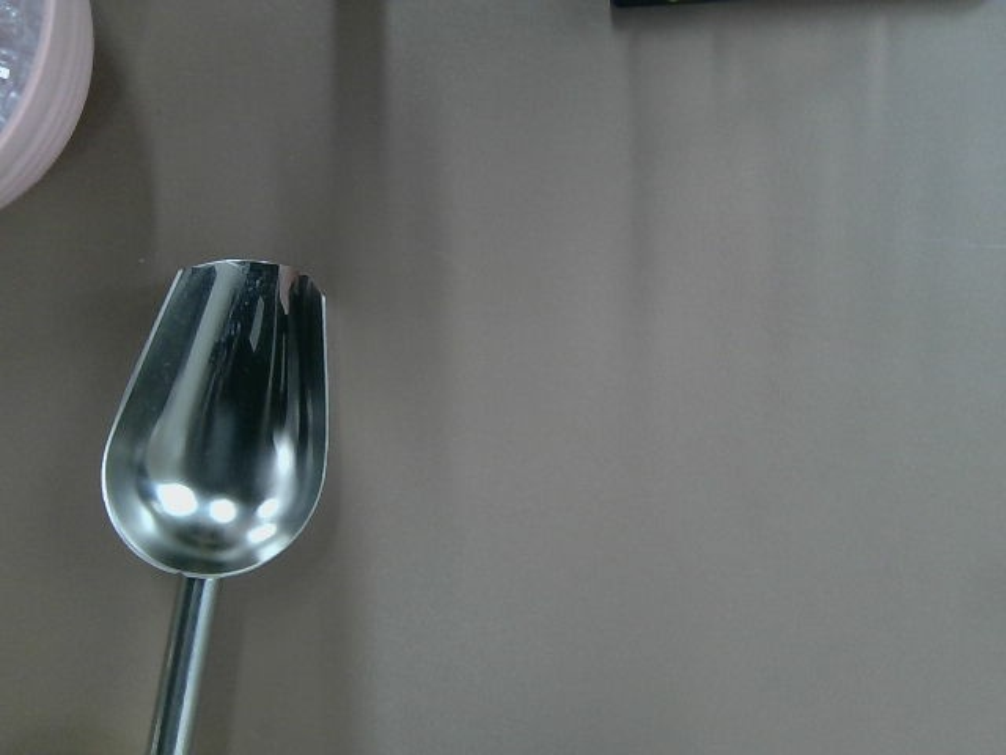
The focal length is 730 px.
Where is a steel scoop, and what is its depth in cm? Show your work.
Pixel: (217, 441)
Endpoints: (102, 467), (293, 537)
Size in pixels = √((293 − 102)² + (537 − 467)²) = 203 px
Real size ≈ 8.9 cm
Distance = focal length × real size ÷ size in pixels = 730 × 8.9 ÷ 203 = 32.0 cm
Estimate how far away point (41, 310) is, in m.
0.354
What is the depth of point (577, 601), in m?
0.376
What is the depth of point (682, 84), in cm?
36.5
